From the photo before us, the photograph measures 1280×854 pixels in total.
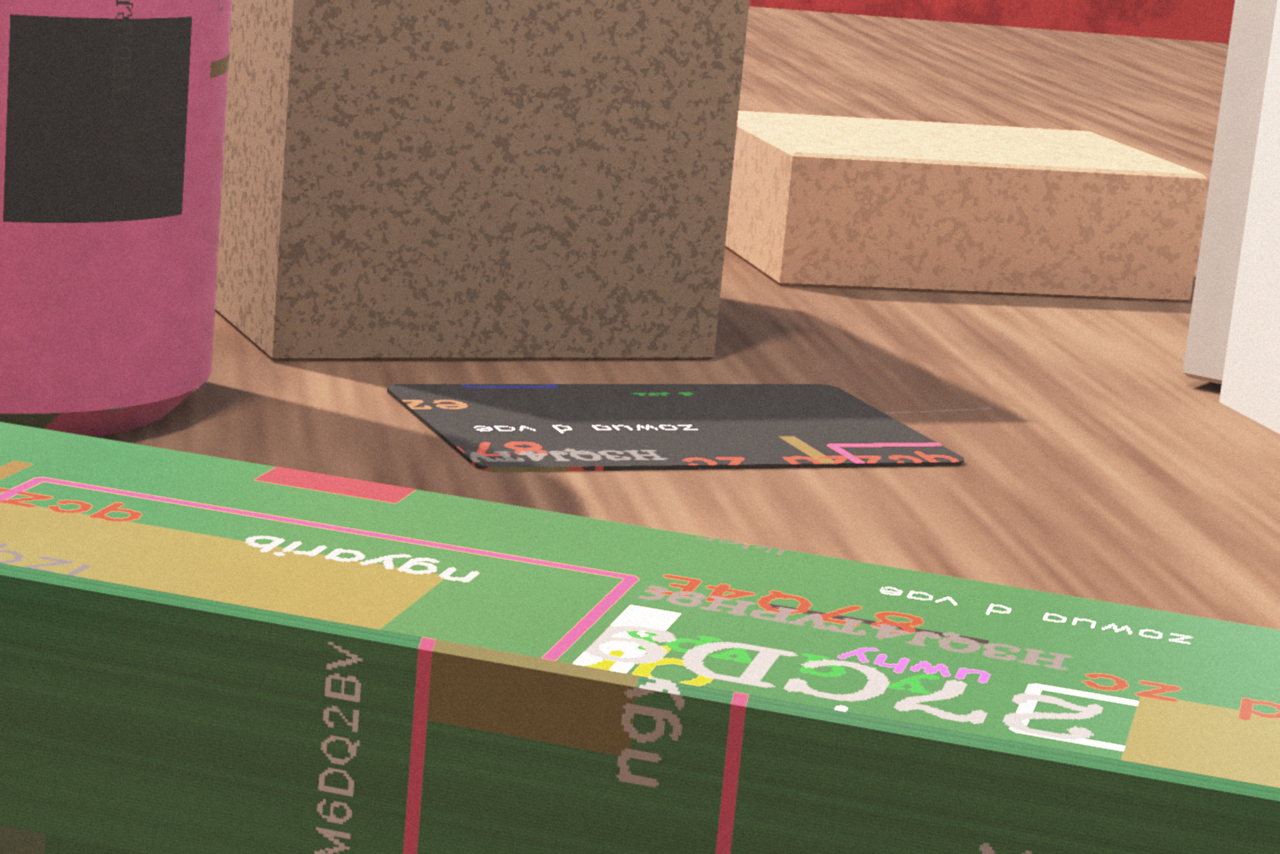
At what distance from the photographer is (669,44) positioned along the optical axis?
0.50 meters

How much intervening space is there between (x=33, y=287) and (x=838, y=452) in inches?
5.28

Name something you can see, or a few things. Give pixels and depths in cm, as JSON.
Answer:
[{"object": "card", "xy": [665, 427], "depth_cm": 45.9}]

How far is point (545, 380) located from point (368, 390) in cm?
3.6

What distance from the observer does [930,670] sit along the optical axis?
0.780 ft

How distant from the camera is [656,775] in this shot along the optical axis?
23.0 centimetres

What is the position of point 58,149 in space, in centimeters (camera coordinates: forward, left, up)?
(40.1, 8.5, 4.1)

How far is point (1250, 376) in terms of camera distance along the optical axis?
511 mm

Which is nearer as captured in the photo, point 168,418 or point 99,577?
point 99,577

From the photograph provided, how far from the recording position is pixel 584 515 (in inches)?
15.93

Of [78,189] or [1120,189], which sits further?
[1120,189]

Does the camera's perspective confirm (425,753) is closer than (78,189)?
Yes

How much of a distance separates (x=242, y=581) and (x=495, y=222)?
9.97 inches

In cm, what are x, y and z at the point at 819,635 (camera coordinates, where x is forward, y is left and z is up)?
(24.5, -1.6, -1.9)

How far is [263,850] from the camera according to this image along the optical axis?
24.2 centimetres

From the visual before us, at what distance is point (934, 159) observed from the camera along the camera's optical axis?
0.60m

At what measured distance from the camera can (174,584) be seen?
24.2cm

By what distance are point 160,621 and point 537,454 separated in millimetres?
196
